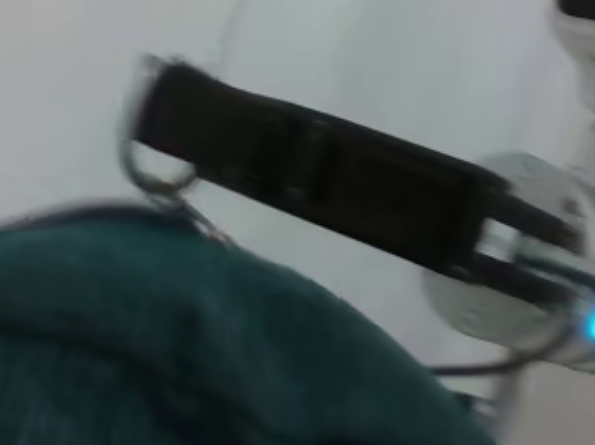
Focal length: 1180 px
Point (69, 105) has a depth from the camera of 25.4 in.
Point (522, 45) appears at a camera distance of 48.8 in.
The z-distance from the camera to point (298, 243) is 37.1 in.
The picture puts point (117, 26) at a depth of 26.0 in.
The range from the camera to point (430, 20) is 40.2 in.
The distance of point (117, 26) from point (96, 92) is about 1.5 in.
